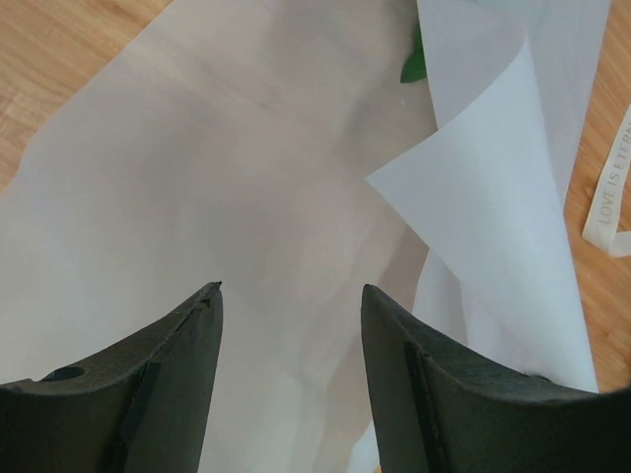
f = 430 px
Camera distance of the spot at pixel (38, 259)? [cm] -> 22.8 cm
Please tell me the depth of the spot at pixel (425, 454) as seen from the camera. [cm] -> 7.7 cm
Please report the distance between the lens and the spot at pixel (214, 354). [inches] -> 5.0 in
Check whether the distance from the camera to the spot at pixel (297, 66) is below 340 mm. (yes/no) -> Yes
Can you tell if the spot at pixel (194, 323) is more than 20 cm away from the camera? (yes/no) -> No
